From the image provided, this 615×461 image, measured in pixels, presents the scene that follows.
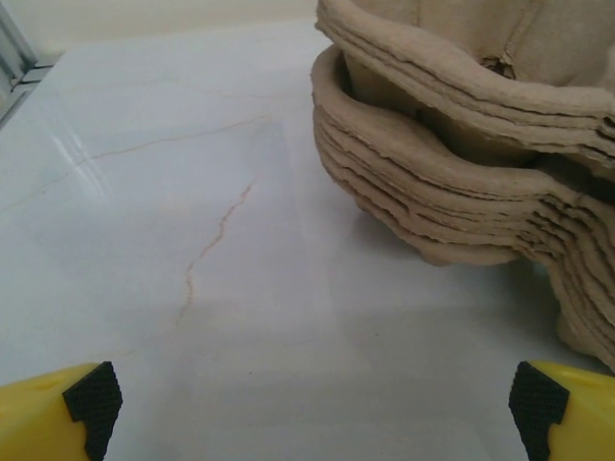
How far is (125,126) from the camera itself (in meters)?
0.29

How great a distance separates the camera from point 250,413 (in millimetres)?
152

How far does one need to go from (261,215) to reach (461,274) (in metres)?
0.11

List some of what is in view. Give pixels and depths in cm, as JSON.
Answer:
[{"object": "carriers", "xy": [467, 143], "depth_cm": 11.5}]

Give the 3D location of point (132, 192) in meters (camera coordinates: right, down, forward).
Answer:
(-0.106, -0.023, 0.242)

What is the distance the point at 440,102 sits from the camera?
10.3 cm

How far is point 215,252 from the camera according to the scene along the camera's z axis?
205 mm

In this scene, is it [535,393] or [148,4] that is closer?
[535,393]

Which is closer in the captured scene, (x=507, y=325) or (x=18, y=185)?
(x=507, y=325)

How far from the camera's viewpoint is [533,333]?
0.16 meters

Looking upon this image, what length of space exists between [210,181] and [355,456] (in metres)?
0.17

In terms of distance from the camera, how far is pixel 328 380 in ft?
0.52

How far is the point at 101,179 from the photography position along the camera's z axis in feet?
0.83

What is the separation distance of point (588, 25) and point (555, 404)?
5.31 inches

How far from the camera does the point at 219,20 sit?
402mm

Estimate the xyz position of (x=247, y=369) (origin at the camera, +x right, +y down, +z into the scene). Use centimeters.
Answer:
(-2.4, 5.7, 16.3)

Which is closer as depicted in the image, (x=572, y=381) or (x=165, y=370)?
(x=572, y=381)

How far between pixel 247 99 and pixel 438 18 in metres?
0.17
